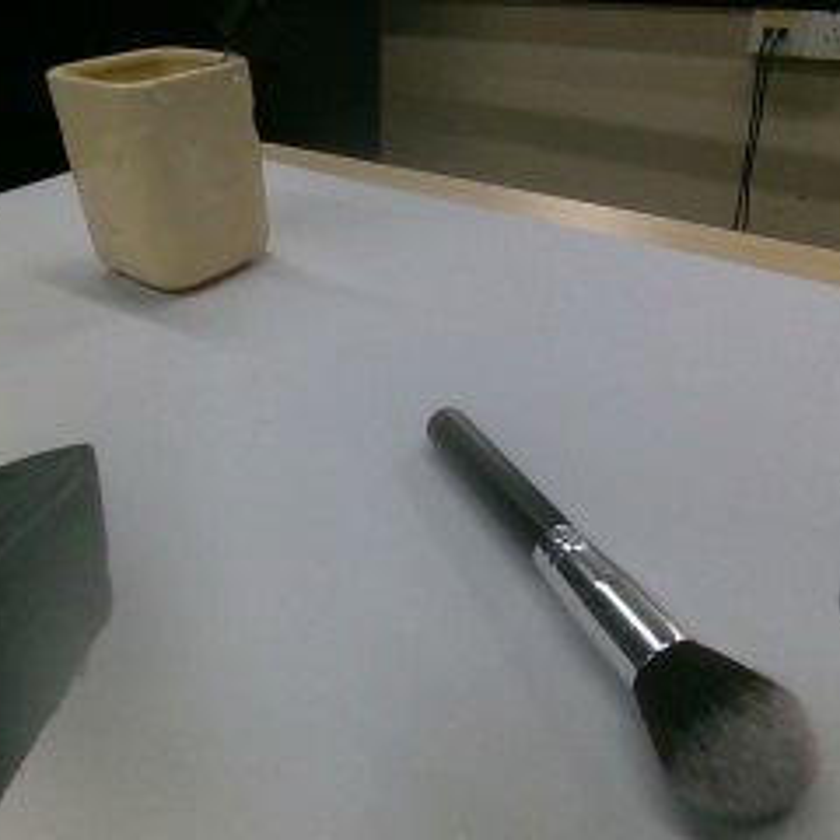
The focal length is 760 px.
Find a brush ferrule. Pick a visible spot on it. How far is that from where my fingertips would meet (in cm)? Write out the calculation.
Where the fingertips would meet: at (464, 463), depth ≈ 11.2 cm
Brush ferrule: at (624, 621), depth ≈ 19.4 cm
Forward = object depth − fingertip depth = 19.4 − 11.2 = 8.2 cm
Right of the fingertips ≈ 4.7 cm
Down from the fingertips ≈ 4.5 cm
Total distance = √(forward² + right² + down²) = √(8.2² + 4.7² + 4.5²) = 10.5 cm
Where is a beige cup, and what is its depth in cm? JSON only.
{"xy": [152, 103], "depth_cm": 35.0}
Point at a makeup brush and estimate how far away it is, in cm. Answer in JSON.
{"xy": [729, 722], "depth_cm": 15.9}
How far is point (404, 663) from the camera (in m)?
0.207
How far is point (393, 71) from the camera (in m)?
1.675
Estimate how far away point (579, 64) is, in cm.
144.4
